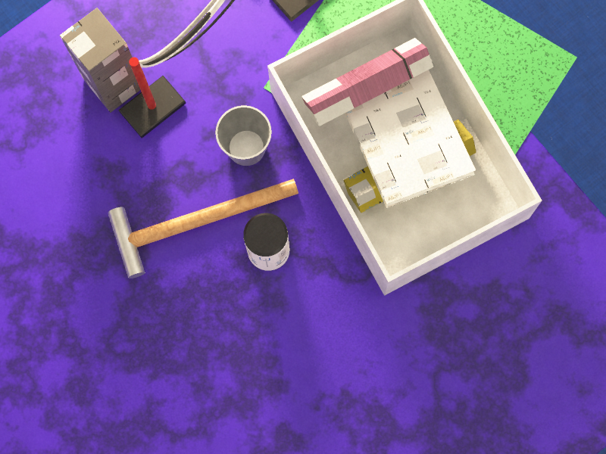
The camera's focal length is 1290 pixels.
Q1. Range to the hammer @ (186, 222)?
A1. 2.01 meters

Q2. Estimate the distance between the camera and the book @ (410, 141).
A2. 1.96 meters

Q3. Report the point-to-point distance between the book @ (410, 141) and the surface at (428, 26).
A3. 0.19 meters

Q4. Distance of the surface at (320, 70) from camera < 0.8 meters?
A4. no

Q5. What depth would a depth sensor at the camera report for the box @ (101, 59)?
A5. 1.89 meters

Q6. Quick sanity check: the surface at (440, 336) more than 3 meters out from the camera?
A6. no

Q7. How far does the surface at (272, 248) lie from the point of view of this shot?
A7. 1.90 meters

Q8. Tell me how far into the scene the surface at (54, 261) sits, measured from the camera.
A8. 2.03 meters

